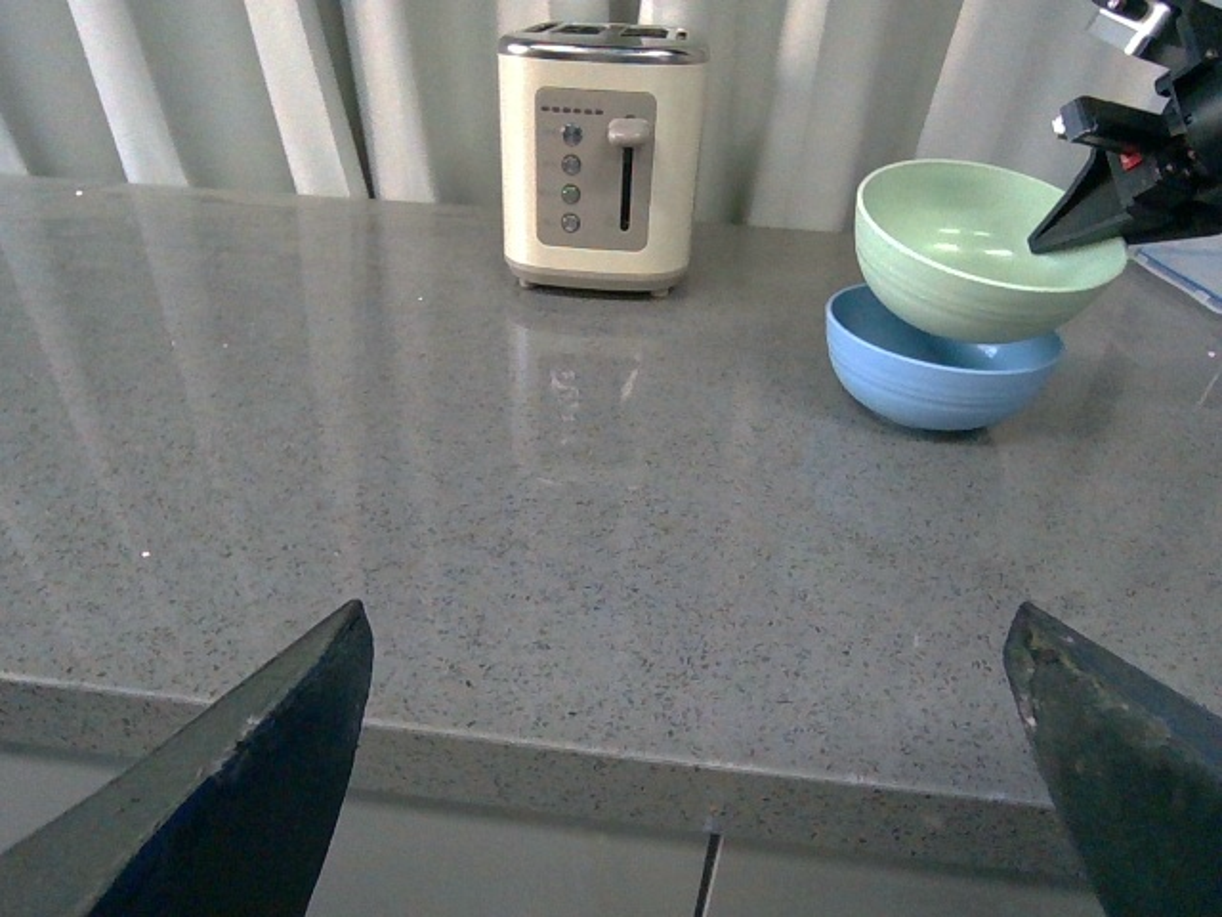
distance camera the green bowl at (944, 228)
about 18 in

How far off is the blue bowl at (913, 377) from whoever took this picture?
about 16 in

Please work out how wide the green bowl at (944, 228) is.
about 5 in

